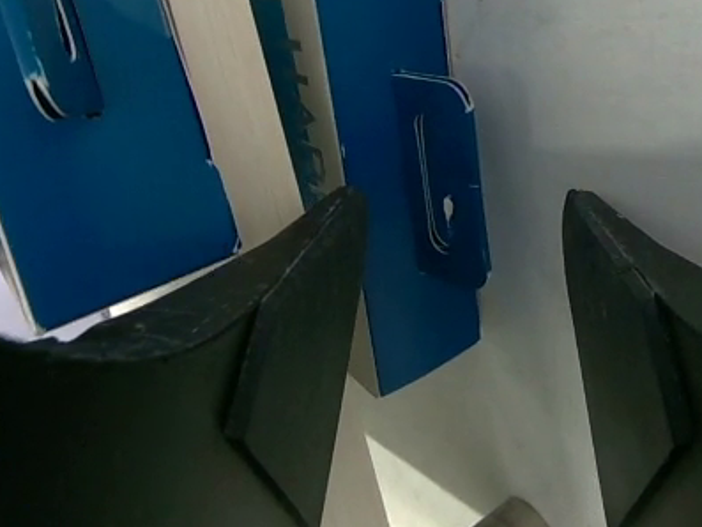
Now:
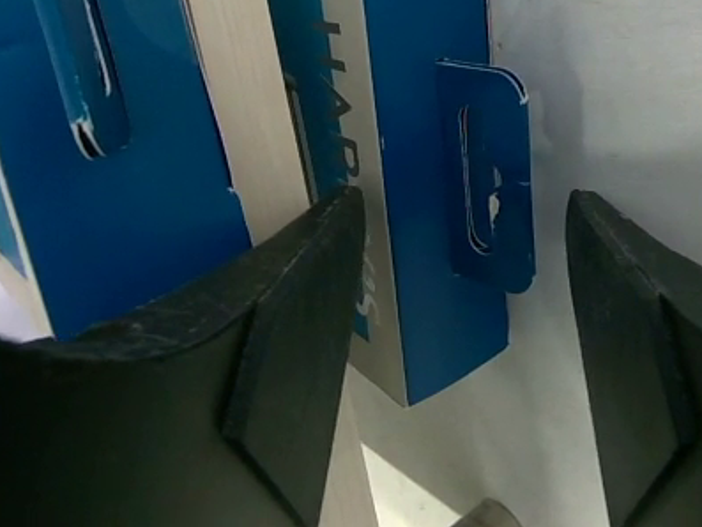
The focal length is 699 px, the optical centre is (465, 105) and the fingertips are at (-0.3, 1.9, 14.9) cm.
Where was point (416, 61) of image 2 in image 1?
[375, 72]
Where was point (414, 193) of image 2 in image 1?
[377, 198]
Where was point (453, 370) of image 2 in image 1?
[424, 362]
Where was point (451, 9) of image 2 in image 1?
[407, 24]
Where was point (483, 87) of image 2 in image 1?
[434, 97]
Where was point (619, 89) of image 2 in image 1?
[560, 96]
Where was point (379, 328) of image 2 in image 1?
[357, 324]
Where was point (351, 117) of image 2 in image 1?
[315, 127]
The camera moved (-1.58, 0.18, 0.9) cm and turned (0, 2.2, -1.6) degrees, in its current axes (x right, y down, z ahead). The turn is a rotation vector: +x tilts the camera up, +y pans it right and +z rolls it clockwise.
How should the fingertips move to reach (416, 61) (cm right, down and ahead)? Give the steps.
Same point in image 1: (375, 72)
Lens distortion: small
With the camera's turn undone = (375, 72) rotated by (0, -2.2, 1.6) degrees = (349, 69)
Shift in x = 349 - 416 = -67 px
Pixels from centre = 349 - 465 = -116 px
Depth = (focal length * move right - pixels from centre * move ahead) / shift = (699 * (-1.58) - (-116) * 0.9) / (-67) = (-1104.42 - (-104.4)) / (-67) = -1000.02 / (-67) = 14.9 cm
Right of the camera = (x - centre x) * depth / focal length = (416 - 465) * 14.9 / 699 = -1.0 cm
Down from the camera = (y - centre y) * depth / focal length = (61 - 105) * 14.9 / 699 = -0.9 cm
From the fingertips = (right, down, depth) - fingertips = (-1.0, -0.9, 14.9) - (-0.3, 1.9, 14.9) = (-0.7, -2.8, 0.0) cm
Is that point where the fingertips would close? no
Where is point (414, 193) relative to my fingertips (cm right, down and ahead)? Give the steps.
Same point in image 1: (377, 198)
Lens distortion: small
With the camera's turn undone = (377, 198) rotated by (0, -2.2, 1.6) degrees = (347, 196)
Shift in x = 347 - 414 = -67 px
Pixels from centre = 347 - 465 = -118 px
Depth = (focal length * move right - pixels from centre * move ahead) / shift = (699 * (-1.58) - (-118) * 0.9) / (-67) = (-1104.42 - (-106.2)) / (-67) = -998.22 / (-67) = 14.9 cm
Right of the camera = (x - centre x) * depth / focal length = (414 - 465) * 14.9 / 699 = -1.1 cm
Down from the camera = (y - centre y) * depth / focal length = (193 - 105) * 14.9 / 699 = 1.9 cm
From the fingertips = (right, down, depth) - fingertips = (-1.1, 1.9, 14.9) - (-0.3, 1.9, 14.9) = (-0.8, 0.0, 0.0) cm
Is that point where the fingertips would close? yes
